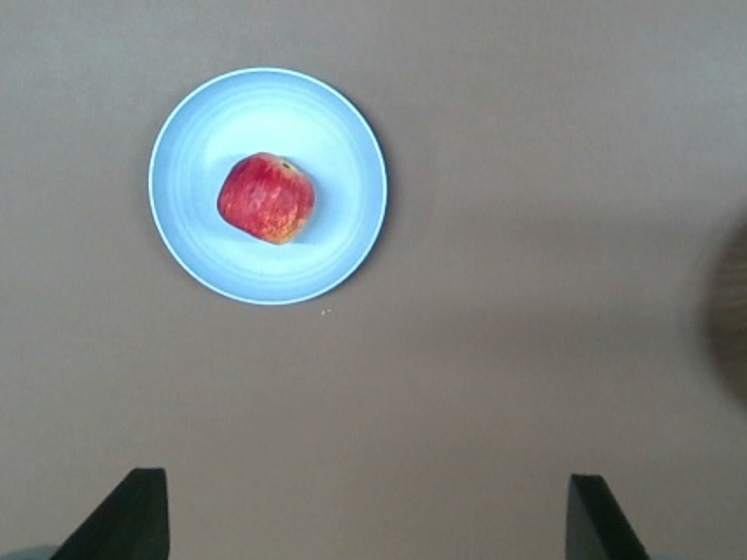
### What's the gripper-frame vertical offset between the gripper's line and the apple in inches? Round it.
3 inches up

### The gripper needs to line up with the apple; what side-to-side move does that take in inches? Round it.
4 inches left

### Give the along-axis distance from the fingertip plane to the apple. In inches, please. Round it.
approx. 14 inches

